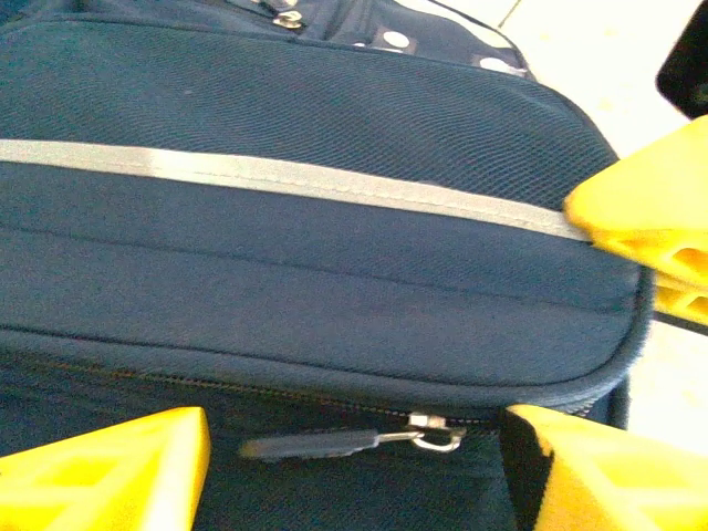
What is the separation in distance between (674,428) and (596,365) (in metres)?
0.354

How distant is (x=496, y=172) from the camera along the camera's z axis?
125 mm

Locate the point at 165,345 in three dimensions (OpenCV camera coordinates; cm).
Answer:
(-4.2, 1.8, 9.9)

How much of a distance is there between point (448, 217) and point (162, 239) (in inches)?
2.96

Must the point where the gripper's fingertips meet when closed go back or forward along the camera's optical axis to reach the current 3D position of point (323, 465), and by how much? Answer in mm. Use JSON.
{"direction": "forward", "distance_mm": 22}

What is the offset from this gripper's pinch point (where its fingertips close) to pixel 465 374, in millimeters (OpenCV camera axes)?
(25, -11, 4)

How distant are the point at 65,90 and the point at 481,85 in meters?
0.138

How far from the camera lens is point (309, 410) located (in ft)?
0.358

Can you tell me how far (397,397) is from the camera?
0.310 ft

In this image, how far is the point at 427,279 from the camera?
110 mm

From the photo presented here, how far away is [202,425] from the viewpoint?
0.310 feet

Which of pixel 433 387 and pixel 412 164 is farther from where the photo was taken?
pixel 412 164

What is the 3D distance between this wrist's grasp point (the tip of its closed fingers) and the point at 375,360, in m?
0.015

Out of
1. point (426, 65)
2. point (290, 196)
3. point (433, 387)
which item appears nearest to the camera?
point (433, 387)

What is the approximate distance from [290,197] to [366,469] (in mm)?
76

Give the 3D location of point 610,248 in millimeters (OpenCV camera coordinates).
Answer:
(68, -5, 111)

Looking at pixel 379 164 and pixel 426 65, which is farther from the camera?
pixel 426 65

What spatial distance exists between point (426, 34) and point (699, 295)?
216 millimetres

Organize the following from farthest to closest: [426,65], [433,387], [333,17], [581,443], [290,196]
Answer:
[333,17]
[426,65]
[290,196]
[433,387]
[581,443]

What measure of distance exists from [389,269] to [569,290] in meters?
0.046

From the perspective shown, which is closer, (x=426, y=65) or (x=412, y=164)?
(x=412, y=164)

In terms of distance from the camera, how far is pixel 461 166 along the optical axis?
0.125 m

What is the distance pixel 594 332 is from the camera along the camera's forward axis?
0.345 ft

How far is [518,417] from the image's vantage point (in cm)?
8.4

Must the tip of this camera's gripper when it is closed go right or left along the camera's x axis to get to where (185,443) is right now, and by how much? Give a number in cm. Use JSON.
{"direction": "left", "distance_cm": 3.3}

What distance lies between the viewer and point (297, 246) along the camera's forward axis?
11.3 centimetres

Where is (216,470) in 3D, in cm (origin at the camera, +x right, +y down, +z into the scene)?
(-3.5, 5.3, 11.3)
